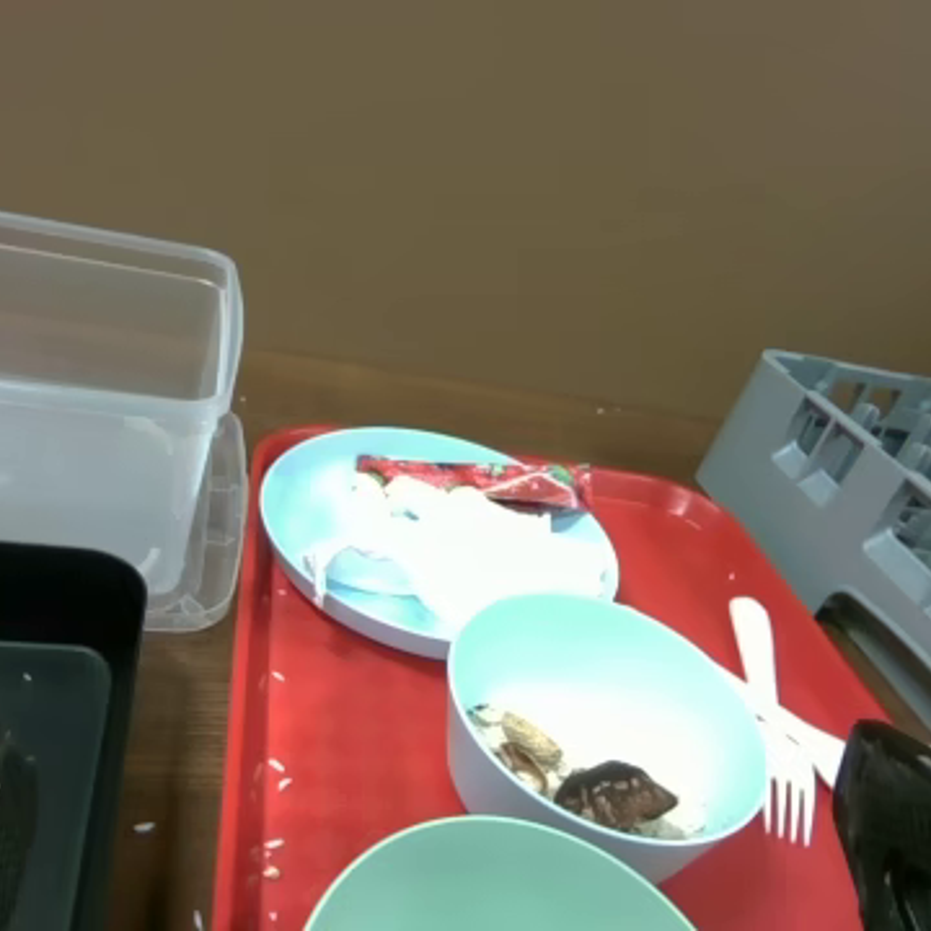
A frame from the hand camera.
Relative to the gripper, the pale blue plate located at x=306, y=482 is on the left.
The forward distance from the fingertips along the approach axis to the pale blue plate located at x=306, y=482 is 32.5 cm.
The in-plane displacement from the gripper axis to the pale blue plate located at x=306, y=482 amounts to 6.9 cm to the left and 13.0 cm down.
